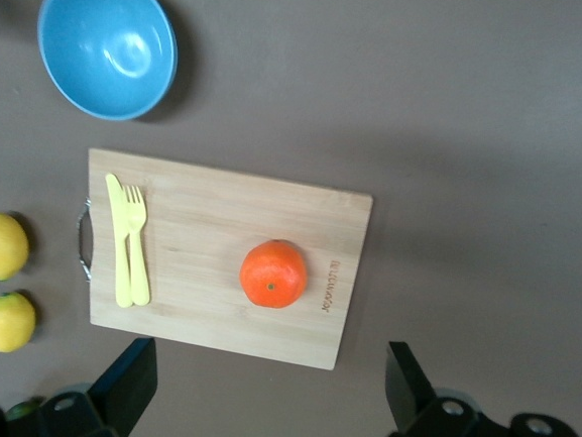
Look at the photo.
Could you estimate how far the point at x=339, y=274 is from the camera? Approximately 467 mm.
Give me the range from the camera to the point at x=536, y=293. Approximately 469 mm.
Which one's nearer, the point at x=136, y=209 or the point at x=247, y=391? The point at x=136, y=209.
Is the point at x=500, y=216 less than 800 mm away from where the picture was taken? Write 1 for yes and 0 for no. 1
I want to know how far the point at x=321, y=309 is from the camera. Approximately 485 mm.
